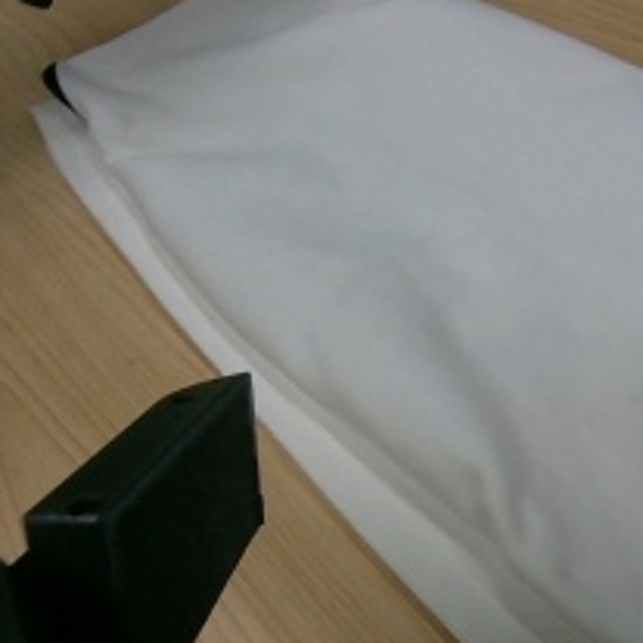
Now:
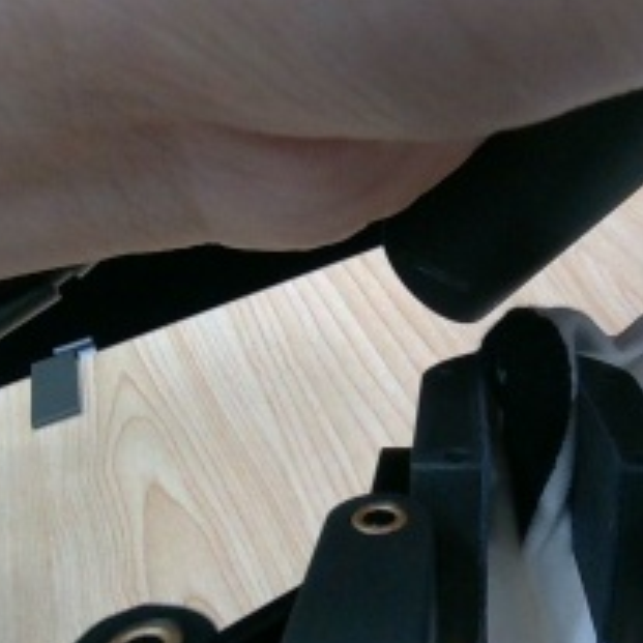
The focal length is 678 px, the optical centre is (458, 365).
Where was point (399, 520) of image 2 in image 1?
on the gripper
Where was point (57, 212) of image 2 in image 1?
out of view
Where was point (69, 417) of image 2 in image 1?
out of view
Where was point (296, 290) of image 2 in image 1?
out of view
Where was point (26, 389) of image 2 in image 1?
out of view
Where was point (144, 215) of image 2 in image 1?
out of view
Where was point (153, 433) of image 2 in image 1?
out of view
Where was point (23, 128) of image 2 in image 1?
out of view
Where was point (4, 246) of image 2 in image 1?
out of view
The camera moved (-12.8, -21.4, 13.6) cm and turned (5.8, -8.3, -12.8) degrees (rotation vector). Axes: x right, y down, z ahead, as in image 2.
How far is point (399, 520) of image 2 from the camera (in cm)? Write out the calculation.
Match in image 1: it moves with the camera, so can't triangulate
Depth by eye: about 8.6 cm
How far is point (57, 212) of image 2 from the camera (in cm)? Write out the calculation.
Match in image 1: out of view, so can't triangulate
Depth by eye: about 4.9 cm
